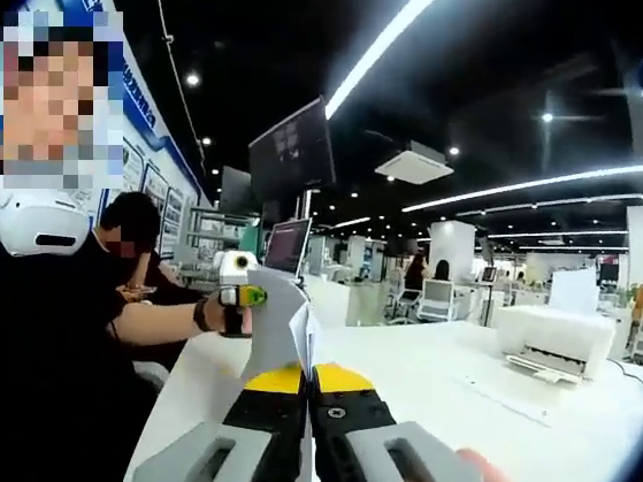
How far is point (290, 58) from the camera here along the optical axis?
1.927 m

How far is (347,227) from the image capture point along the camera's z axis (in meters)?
5.642

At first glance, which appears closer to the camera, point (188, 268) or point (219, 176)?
point (188, 268)

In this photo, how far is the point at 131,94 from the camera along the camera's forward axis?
4.649 feet

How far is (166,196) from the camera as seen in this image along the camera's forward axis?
3122mm

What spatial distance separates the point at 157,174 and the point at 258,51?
203.1cm

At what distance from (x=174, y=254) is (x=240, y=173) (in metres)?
3.015

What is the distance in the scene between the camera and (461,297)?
3.072 meters

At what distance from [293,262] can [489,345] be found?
0.809 m

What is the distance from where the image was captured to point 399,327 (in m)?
0.882

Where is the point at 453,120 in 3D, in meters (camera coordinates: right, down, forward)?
(1.688, -1.550, 2.464)

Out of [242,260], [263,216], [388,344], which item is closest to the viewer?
[242,260]

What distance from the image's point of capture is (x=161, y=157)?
8.682 ft

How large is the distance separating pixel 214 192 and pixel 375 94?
14.955 ft

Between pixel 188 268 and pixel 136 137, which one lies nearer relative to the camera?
pixel 136 137

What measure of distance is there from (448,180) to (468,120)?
187.8cm

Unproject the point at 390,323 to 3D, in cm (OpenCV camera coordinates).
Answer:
(119.4, 139.7, 384.8)

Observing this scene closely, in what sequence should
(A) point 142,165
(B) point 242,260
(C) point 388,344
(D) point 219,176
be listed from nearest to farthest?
(B) point 242,260, (C) point 388,344, (A) point 142,165, (D) point 219,176

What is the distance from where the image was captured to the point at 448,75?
1.784m

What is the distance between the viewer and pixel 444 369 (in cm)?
47.1

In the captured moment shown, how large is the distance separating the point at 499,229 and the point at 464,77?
16.368ft

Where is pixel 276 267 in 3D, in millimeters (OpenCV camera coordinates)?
(-199, 117, 1060)

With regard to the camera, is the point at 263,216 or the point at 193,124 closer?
the point at 263,216
